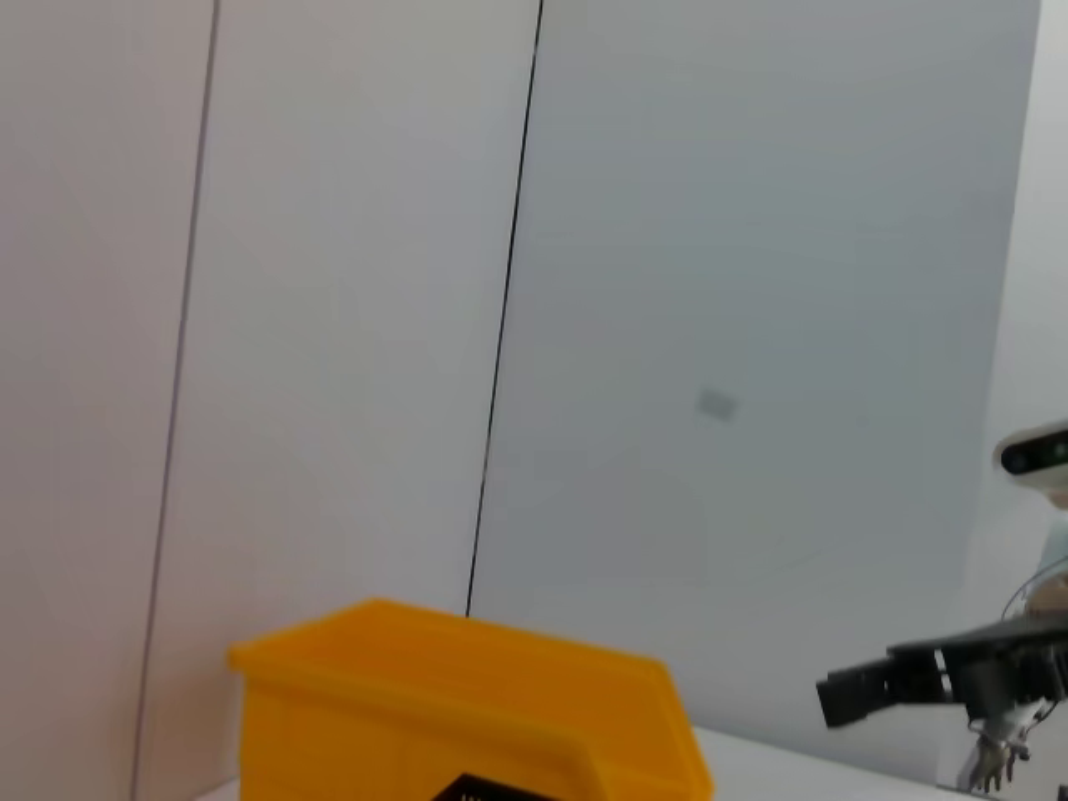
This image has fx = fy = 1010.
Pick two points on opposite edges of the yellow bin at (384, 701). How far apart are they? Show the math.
True size ≈ 22.2 cm
Edge pixels: (246, 700), (678, 700)
Apparent size = 678 - 246 = 432 px
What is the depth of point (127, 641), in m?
0.53
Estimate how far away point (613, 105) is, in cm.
88.7
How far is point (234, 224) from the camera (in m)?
0.57
